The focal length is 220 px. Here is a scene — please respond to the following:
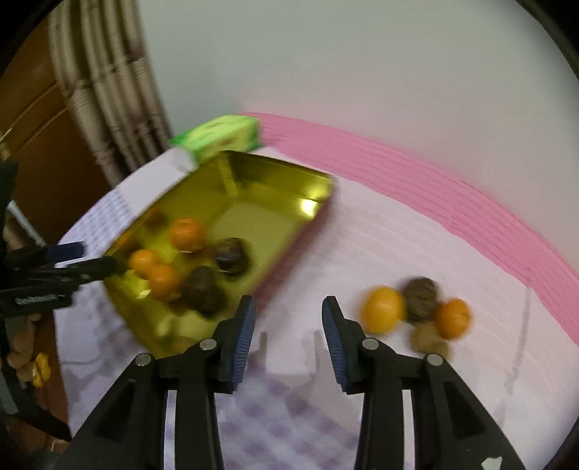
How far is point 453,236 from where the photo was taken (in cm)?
22.5

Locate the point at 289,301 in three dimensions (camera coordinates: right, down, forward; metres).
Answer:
(0.001, 0.051, 0.198)

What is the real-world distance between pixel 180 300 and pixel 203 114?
75.1 cm

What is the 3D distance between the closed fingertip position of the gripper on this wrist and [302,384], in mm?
76

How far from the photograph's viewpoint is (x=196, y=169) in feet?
0.869

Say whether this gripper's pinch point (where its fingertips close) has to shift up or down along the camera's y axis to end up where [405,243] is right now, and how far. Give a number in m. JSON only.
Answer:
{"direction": "up", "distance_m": 0.038}

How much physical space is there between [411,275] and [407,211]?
0.096 meters

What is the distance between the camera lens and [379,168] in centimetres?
31.7

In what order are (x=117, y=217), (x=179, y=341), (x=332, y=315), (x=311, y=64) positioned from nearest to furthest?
(x=332, y=315) < (x=179, y=341) < (x=117, y=217) < (x=311, y=64)

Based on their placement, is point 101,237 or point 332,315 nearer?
point 332,315

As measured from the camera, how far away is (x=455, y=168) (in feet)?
0.936

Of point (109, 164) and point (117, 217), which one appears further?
point (109, 164)

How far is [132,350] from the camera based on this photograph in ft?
0.555

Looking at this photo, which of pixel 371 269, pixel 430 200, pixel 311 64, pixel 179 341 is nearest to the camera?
pixel 179 341

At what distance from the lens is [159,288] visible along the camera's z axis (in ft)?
0.601

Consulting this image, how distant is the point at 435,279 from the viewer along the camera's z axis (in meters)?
0.195

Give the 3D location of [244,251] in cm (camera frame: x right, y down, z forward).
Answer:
(-4.2, 0.6, 21.5)

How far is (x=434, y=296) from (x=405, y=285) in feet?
0.098

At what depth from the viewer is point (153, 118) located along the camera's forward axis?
2.740ft

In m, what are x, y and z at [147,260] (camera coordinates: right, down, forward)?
(-0.148, 0.016, 0.201)

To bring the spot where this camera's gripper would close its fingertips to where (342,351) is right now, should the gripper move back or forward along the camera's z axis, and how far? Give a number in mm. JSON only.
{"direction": "back", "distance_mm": 52}

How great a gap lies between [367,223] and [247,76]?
1.612 ft

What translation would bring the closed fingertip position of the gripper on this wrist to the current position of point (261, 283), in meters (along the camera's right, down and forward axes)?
(-0.020, -0.008, 0.031)

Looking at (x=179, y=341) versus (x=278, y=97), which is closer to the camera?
(x=179, y=341)

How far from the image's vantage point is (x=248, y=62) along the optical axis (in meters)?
0.409

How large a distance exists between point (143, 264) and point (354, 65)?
17.19 inches

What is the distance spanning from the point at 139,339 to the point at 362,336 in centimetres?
15.9
